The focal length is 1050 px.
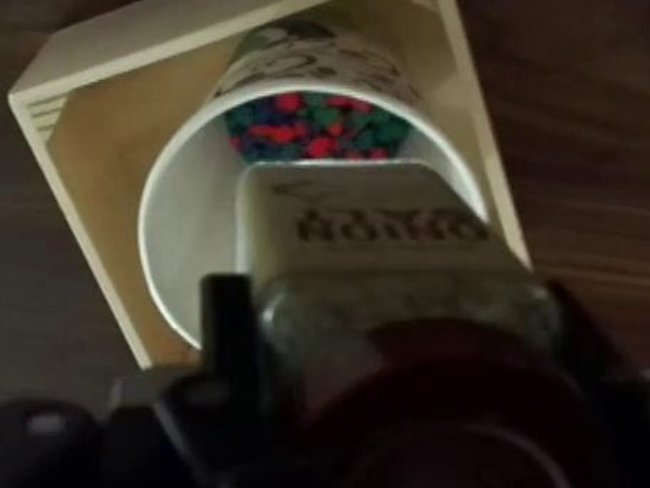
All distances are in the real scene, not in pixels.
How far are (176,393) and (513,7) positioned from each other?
0.260 meters

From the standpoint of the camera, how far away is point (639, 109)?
370 mm

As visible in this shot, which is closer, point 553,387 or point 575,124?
point 553,387

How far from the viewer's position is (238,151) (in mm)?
307

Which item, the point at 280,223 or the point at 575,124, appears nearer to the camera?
the point at 280,223

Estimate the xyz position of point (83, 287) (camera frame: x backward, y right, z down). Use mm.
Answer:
(-404, -95, 17)

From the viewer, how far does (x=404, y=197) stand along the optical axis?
0.602 feet

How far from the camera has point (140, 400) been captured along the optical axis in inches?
5.21

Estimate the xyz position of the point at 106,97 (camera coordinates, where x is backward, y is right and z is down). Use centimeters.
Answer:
(-36.1, -7.7, -5.2)

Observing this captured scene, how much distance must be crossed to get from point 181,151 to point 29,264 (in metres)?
0.161

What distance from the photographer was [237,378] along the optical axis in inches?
5.13

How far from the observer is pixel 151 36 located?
0.993 feet

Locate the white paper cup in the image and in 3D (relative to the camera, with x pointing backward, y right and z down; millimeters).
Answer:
[191, 237], at (-278, -36, -2)

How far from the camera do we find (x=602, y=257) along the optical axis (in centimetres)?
39.8

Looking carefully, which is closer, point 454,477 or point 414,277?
point 454,477

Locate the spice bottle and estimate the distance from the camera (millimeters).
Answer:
(375, 229), 167 millimeters

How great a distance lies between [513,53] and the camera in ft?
1.181

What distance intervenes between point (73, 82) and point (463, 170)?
11.7 centimetres

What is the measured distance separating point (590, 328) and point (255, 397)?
0.051 m

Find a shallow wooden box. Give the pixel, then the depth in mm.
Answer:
[240, 6], 297 mm
